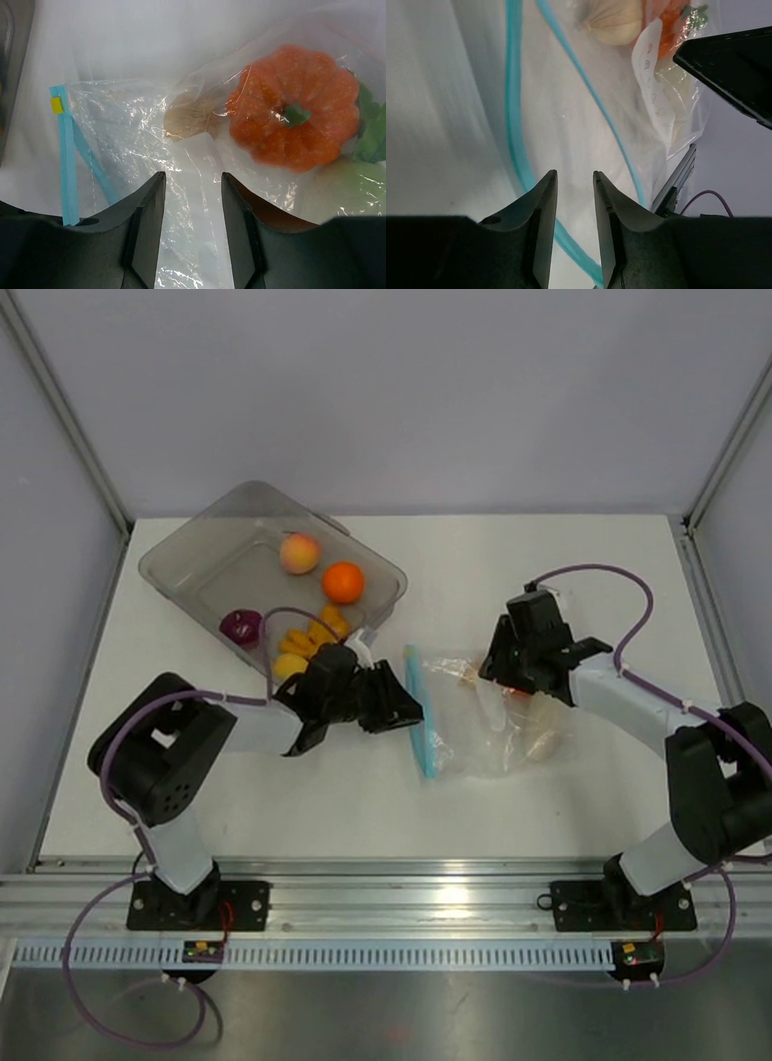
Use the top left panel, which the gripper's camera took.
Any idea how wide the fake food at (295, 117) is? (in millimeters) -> Approx. 75 mm
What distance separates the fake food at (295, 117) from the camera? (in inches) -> Approx. 5.3 in
